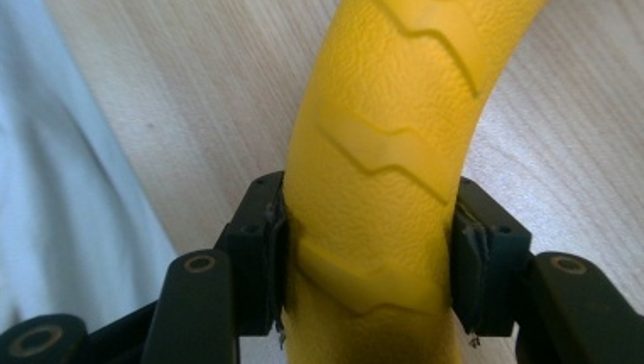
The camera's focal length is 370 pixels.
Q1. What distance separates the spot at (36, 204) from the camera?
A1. Estimated at 151 millimetres.

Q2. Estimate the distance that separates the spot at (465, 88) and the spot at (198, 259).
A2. That's roughly 59 millimetres.

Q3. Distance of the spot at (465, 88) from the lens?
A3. Looks like 65 millimetres.

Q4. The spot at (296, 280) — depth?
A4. The camera is 77 millimetres from the spot at (296, 280).

